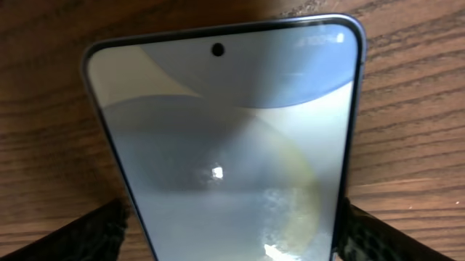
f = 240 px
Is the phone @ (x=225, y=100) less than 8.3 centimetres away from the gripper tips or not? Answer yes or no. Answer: yes
